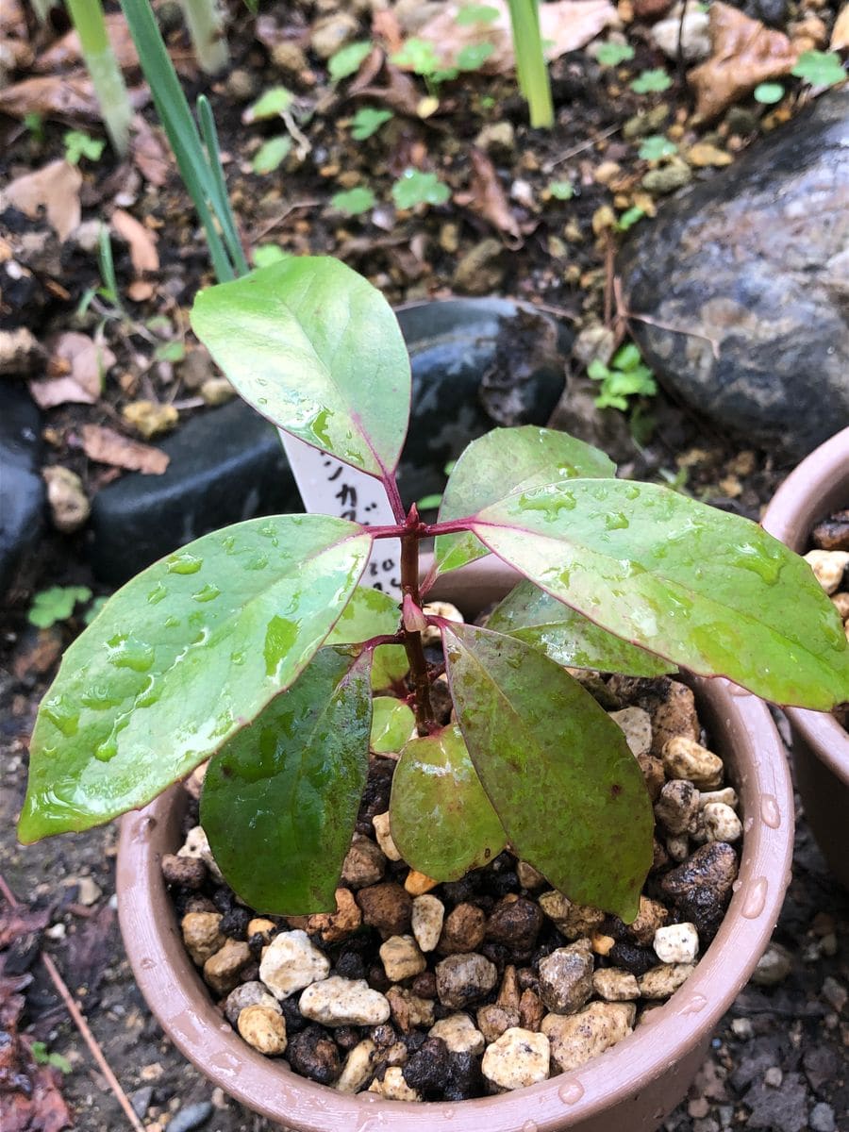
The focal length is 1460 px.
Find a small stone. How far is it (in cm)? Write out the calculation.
Location: (344, 1003)
Endpoints: (300, 998), (389, 1007)
Size in pixels = √((389 − 300)² + (1007 − 998)²) = 89 px
Real size ≈ 1.4 cm
Depth = focal length × real size / size in pixels = 1460 × 1.4 / 89 = 23.0 cm
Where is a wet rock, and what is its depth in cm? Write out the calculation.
Location: (587, 1032)
Endpoints: (551, 1049), (635, 1008)
Size in pixels = √((635 − 551)² + (1049 − 1008)²) = 93 px
Real size ≈ 1.5 cm
Depth = focal length × real size / size in pixels = 1460 × 1.5 / 93 = 23.5 cm
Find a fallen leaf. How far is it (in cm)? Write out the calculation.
Location: (123, 451)
Endpoints: (83, 436), (166, 466)
Size in pixels = √((166 − 83)² + (466 − 436)²) = 88 px
Real size ≈ 2.4 cm
Depth = focal length × real size / size in pixels = 1460 × 2.4 / 88 = 39.8 cm
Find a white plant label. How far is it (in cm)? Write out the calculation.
Location: (350, 505)
Endpoints: (279, 430), (400, 598)
Size in pixels = √((400 − 279)² + (598 − 430)²) = 207 px
Real size ≈ 4.0 cm
Depth = focal length × real size / size in pixels = 1460 × 4.0 / 207 = 28.2 cm
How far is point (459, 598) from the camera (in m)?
0.285
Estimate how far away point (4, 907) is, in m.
0.327
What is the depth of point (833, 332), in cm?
35.4
